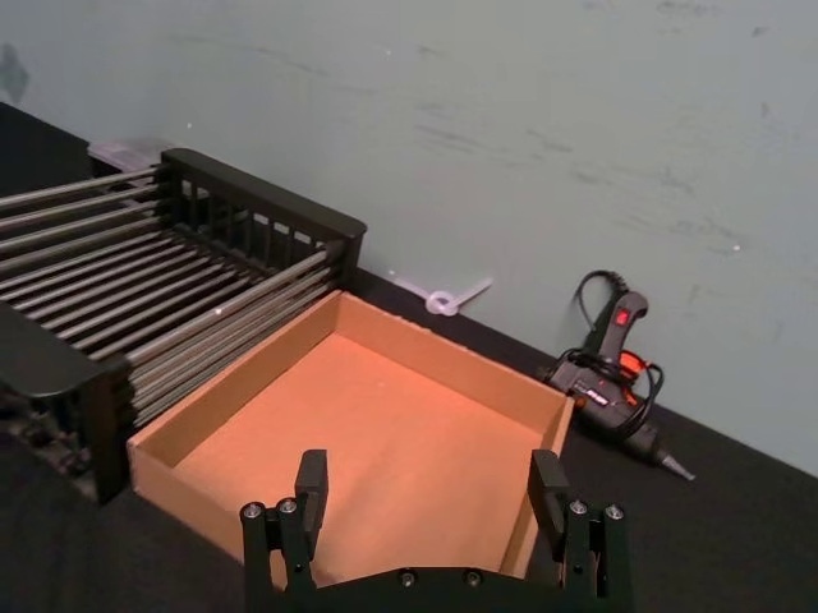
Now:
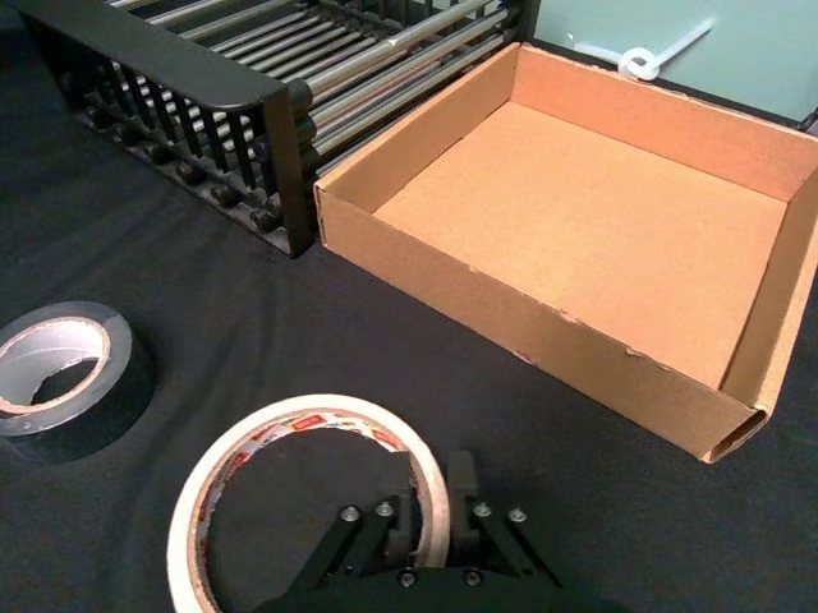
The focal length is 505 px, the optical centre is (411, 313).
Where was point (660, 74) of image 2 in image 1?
[459, 311]
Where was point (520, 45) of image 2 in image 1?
[341, 292]
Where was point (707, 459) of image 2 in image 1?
out of view
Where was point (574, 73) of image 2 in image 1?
[383, 320]
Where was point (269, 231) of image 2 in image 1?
[78, 476]
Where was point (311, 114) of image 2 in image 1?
[131, 378]
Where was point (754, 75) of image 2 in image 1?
[524, 322]
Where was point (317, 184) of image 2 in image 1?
[130, 441]
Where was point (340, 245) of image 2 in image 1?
[149, 492]
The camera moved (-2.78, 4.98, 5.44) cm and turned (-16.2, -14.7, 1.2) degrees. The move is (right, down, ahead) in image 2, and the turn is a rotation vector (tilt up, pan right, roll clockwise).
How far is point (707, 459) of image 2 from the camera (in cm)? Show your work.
In image 1: out of view, so can't triangulate
Depth ≈ 19.0 cm
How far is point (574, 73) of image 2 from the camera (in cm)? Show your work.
In image 1: (383, 320)
Lens distortion: small
Corrected for the turn = (383, 320) rotated by (16.2, 14.7, -1.2) degrees = (515, 171)
Parallax in y = 171 - 73 = 98 px
Pixels from centre = 171 - 313 = -142 px
Depth = (focal length × move down - pixels from centre × move ahead) / parallax = (505 × 4.98 - (-142) × 5.44) / 98 = (2514.9 - (-772.48)) / 98 = 3287.38 / 98 = 33.5 cm
